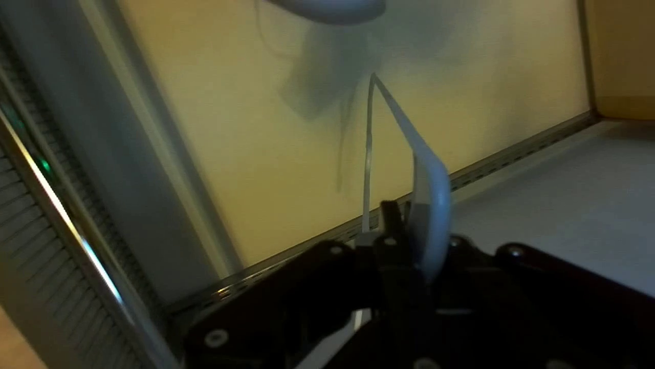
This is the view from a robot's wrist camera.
The extra depth of the spot at pixel x=127, y=62 over the shiny metal bar @ x=77, y=226 is 10 in.
The extra depth of the spot at pixel x=75, y=42 over the spot at pixel x=106, y=327 is 5 in.
The extra depth of the spot at pixel x=358, y=91 over the spot at pixel x=173, y=30 is 4 in.
Measured from the camera, the spot at pixel x=126, y=145 is 24 in away.
